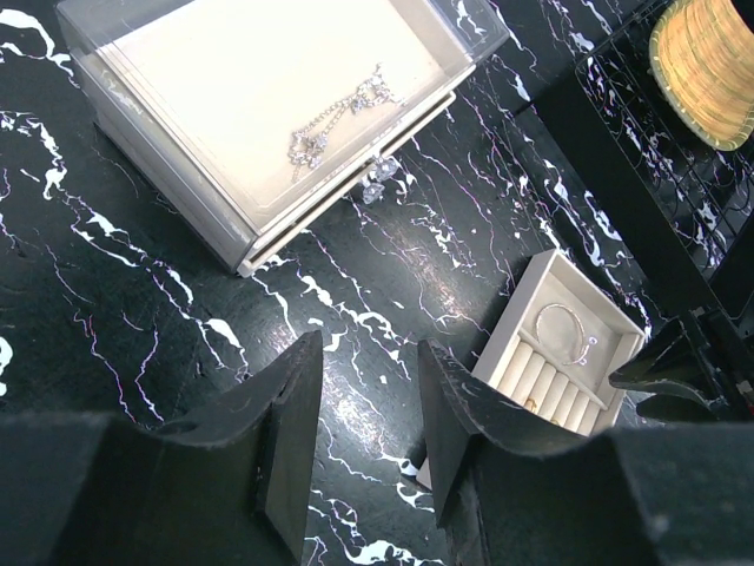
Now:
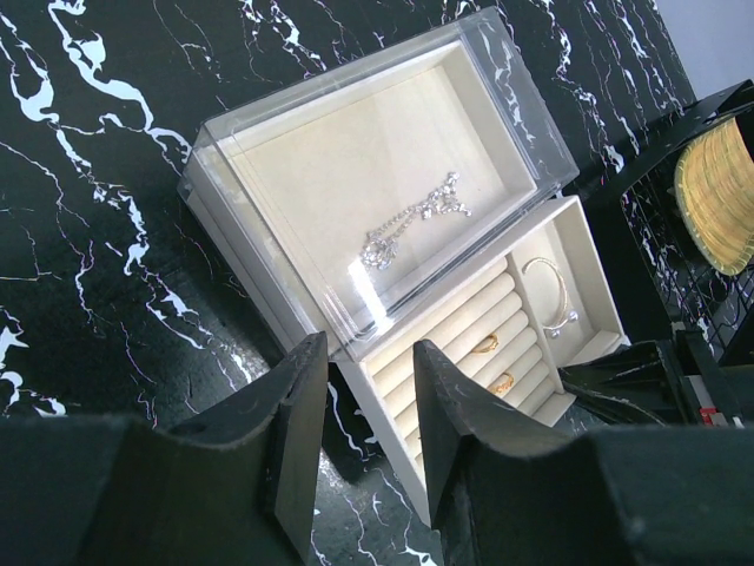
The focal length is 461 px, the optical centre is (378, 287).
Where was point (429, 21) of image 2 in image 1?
out of view
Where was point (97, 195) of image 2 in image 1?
[5, 124]
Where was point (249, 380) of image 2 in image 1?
[190, 294]
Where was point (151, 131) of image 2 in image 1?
[54, 57]
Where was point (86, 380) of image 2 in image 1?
[17, 303]
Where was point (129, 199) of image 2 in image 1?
[39, 126]
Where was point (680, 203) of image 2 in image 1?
[658, 77]
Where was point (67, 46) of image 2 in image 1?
out of view
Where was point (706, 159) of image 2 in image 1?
[690, 31]
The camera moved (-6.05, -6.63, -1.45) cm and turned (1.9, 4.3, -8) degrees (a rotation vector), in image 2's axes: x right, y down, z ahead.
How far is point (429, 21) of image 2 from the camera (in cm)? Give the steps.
In image 1: out of view, so can't triangulate
Depth ≈ 42.9 cm
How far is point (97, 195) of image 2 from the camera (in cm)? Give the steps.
In image 1: (5, 124)
Lens distortion: small
Corrected for the turn = (5, 124) rotated by (-1.9, -4.3, 8) degrees = (-23, 76)
Shift in x = -23 - 97 = -120 px
Pixels from centre = -23 - 378 = -401 px
Depth = (focal length × move right - pixels from centre × move ahead) / shift = (461 × (-6.05) - (-401) × (-1.45)) / (-120) = (-2789.05 - 581.45) / (-120) = -3370.5 / (-120) = 28.1 cm
